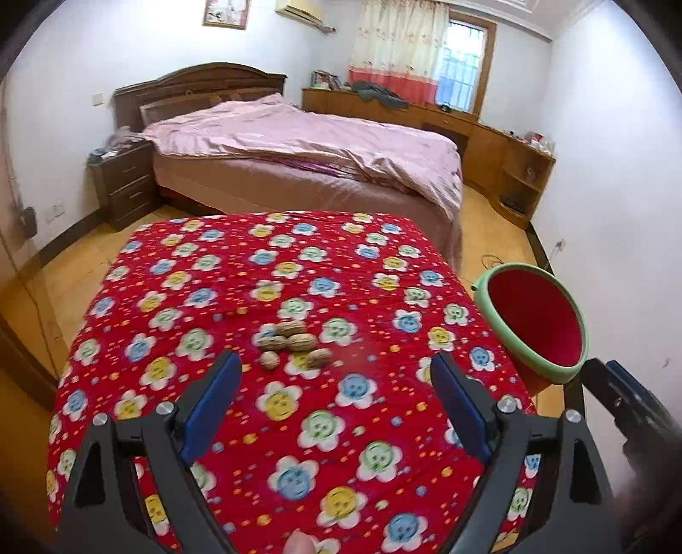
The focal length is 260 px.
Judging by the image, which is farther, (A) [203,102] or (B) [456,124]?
(B) [456,124]

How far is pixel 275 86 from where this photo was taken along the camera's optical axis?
2.40 meters

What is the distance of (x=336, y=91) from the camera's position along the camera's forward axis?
2.80m

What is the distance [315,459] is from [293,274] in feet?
0.77

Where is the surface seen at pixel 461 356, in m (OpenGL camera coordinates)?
(0.144, -0.088, -0.273)

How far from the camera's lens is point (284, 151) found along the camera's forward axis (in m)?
1.04

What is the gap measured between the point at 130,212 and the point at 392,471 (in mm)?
1968

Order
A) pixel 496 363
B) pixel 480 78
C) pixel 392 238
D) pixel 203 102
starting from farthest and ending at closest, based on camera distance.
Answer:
pixel 480 78, pixel 203 102, pixel 392 238, pixel 496 363

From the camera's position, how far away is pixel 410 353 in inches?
10.83

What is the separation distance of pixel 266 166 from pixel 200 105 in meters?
1.48

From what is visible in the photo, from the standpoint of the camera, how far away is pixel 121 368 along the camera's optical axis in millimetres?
203

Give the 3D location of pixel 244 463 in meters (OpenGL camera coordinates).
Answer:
(-0.077, -0.150, -0.169)

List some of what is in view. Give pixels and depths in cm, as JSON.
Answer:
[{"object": "red flowery fleece cloth", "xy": [239, 277], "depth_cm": 33.4}]

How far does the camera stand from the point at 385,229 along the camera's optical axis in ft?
1.57

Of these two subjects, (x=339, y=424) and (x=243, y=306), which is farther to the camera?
(x=243, y=306)

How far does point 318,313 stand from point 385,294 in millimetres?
95

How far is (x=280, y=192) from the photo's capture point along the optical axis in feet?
3.49

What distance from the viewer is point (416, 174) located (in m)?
0.86
